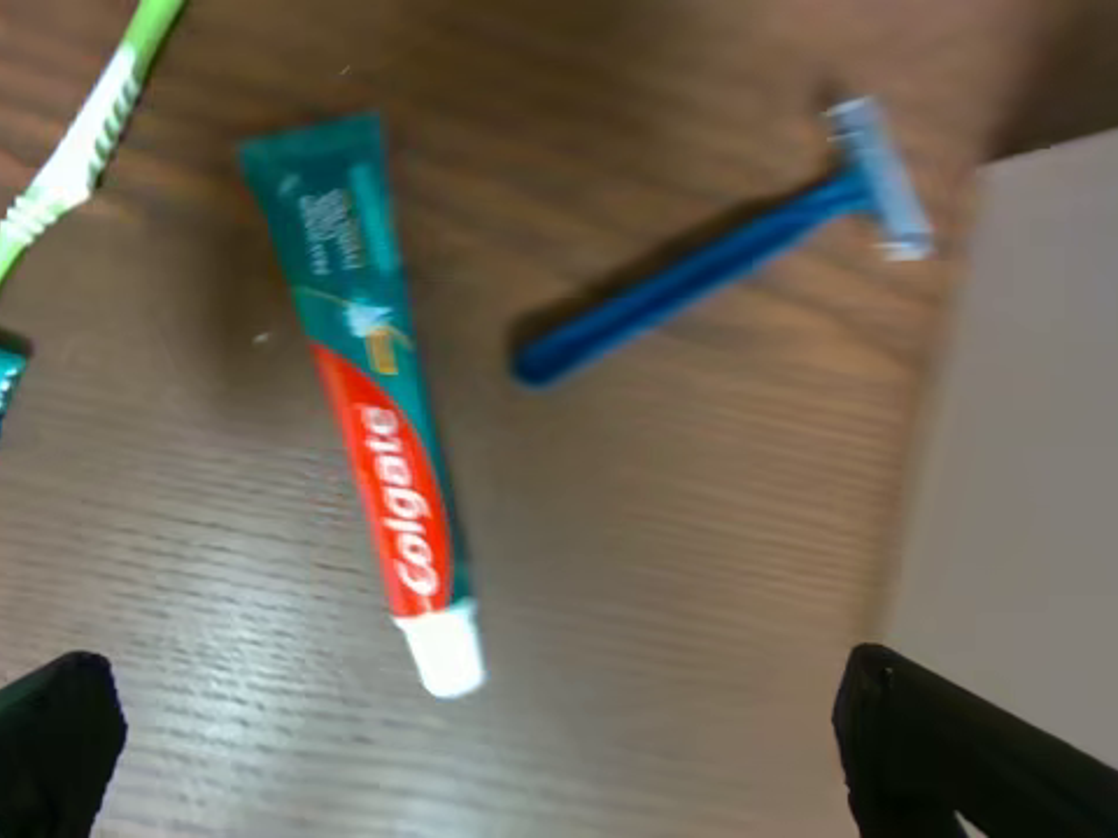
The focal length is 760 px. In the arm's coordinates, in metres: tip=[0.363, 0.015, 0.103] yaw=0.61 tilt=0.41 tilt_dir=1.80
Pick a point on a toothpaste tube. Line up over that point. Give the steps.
Toothpaste tube: pixel (317, 173)
Going straight down, the gripper lands at: (395, 528)
Offset right in the image ≈ -0.018 m
Offset up in the image ≈ 0.086 m
Image right, in the arm's axes = (cos(yaw), sin(yaw)) = (cos(0.61), sin(0.61)) = (0.820, 0.573)
Image up, in the arm's axes = (-sin(yaw), cos(yaw)) = (-0.573, 0.820)
Move = offset right · image right + offset up · image up = -0.018 · (0.820, 0.573) + 0.086 · (-0.573, 0.820) = (-0.064, 0.060) m
Target = tip + move = (0.363, 0.015) + (-0.064, 0.060) = (0.299, 0.075) m
Distance to move = √((-0.064)² + 0.060²) = 0.088 m
Lined up before the move (within 0.02 m)? 0.088 ≥ 0.02, so no
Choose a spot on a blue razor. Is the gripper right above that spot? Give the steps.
Blue razor: pixel (869, 189)
Going straight down, the gripper lands at: (395, 528)
Offset right in the image ≈ 0.134 m
Offset up in the image ≈ 0.089 m
Image right, in the arm's axes = (cos(yaw), sin(yaw)) = (cos(0.61), sin(0.61)) = (0.820, 0.573)
Image up, in the arm's axes = (-sin(yaw), cos(yaw)) = (-0.573, 0.820)
Move = offset right · image right + offset up · image up = 0.134 · (0.820, 0.573) + 0.089 · (-0.573, 0.820) = (0.059, 0.150) m
Target = tip + move = (0.363, 0.015) + (0.059, 0.150) = (0.422, 0.165) m
Distance to move = √(0.059² + 0.150²) = 0.161 m
Lined up (within 0.02 m)? 0.161 ≥ 0.02, so no
